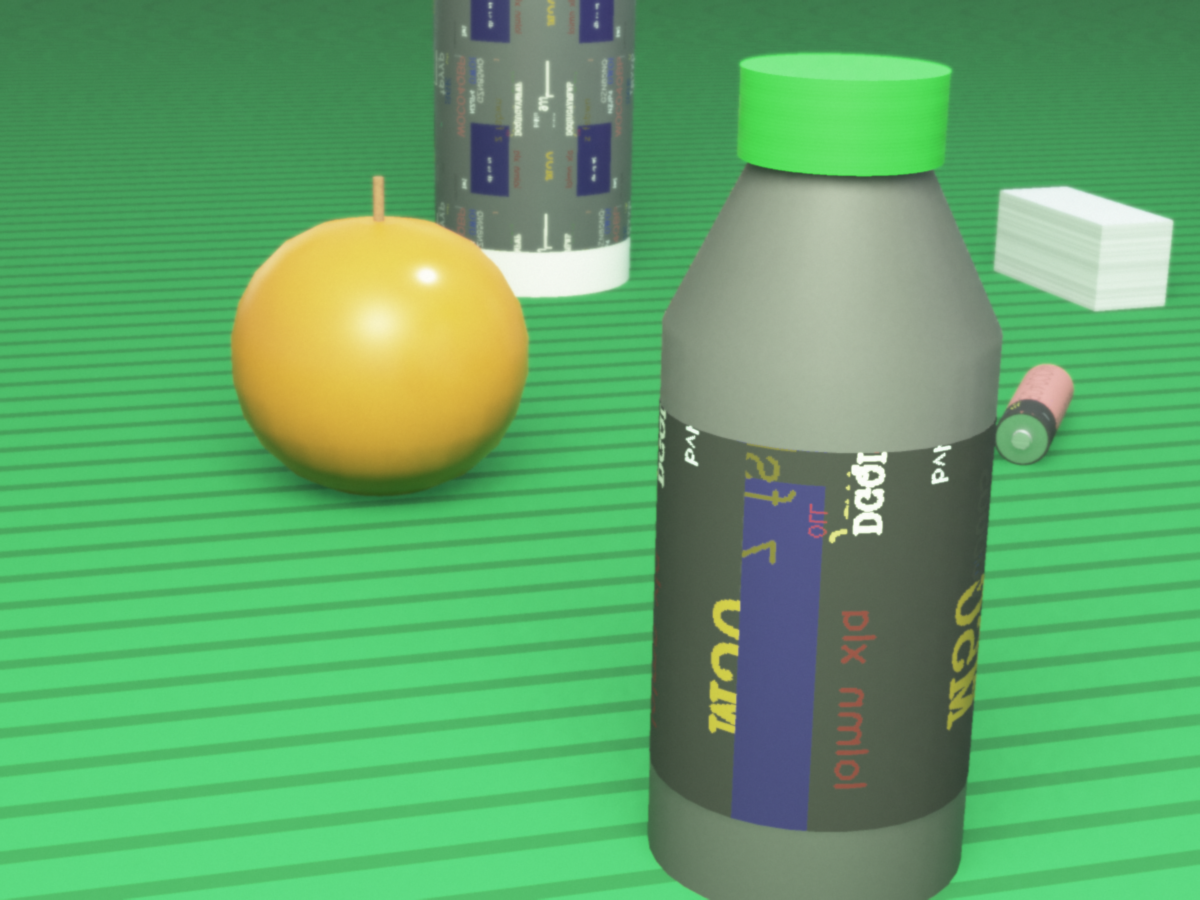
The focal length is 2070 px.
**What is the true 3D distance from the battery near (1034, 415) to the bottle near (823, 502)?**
Around 0.244 m

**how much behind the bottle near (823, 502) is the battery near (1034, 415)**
Around 0.231 m

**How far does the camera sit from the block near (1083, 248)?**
Around 0.692 m

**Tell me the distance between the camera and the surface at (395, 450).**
Around 0.467 m

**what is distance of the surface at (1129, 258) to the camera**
Around 0.688 m

